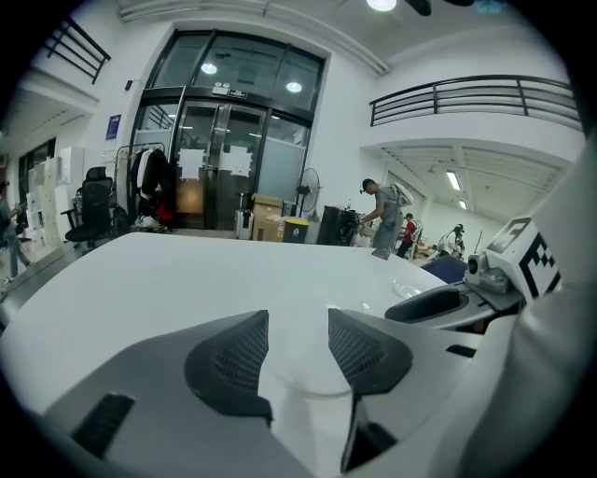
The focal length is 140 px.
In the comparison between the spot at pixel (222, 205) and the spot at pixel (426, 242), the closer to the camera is the spot at pixel (222, 205).
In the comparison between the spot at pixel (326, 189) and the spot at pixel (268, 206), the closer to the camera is the spot at pixel (268, 206).
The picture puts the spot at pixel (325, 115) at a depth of 231 cm.
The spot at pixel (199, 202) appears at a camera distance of 235 cm.
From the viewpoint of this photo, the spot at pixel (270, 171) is 268 cm away.
